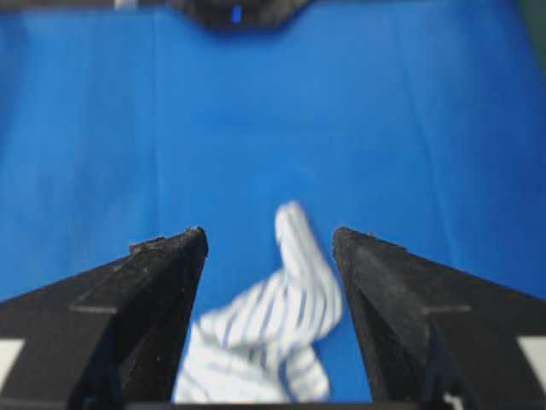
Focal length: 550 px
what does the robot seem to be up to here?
it looks like it's about to pick up or handle a crumpled piece of cloth.
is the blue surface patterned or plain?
mostly plain, with faint creases
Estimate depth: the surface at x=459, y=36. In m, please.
0.657 metres.
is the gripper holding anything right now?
nothing that i can see, the jaws look open
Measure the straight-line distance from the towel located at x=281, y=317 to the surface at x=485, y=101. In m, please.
0.338 metres.
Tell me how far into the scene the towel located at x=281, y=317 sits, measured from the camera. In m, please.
0.488 metres.
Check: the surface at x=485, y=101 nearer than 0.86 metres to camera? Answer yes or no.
Yes.
